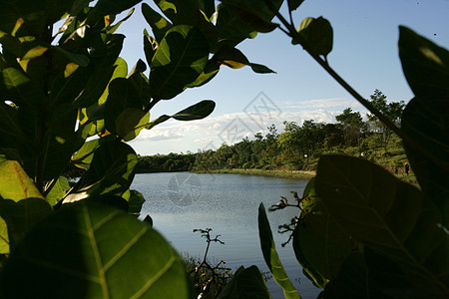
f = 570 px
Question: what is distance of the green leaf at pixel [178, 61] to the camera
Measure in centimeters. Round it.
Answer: It's about 85 cm away.

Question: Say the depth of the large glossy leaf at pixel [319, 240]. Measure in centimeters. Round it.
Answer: About 84 cm.

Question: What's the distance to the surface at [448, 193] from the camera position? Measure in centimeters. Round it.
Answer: Close to 83 cm.

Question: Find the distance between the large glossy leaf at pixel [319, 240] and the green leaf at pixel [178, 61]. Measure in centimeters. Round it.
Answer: 34 cm

